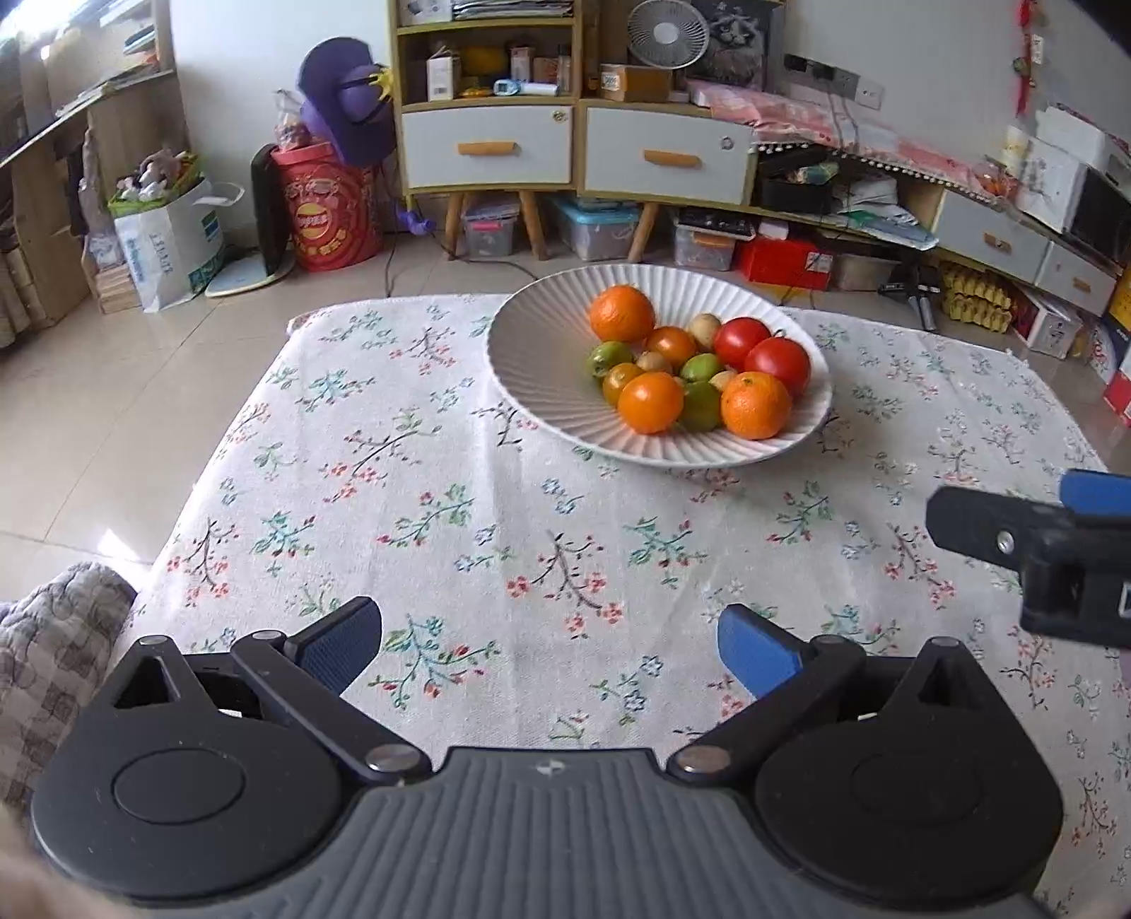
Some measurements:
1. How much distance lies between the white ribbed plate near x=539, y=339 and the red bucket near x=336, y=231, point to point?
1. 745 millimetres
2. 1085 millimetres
2. 1085 millimetres
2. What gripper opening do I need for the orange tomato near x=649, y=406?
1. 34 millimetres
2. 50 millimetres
1. 34 millimetres
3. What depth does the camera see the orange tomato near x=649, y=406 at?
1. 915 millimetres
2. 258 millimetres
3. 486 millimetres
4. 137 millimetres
2. 258 millimetres
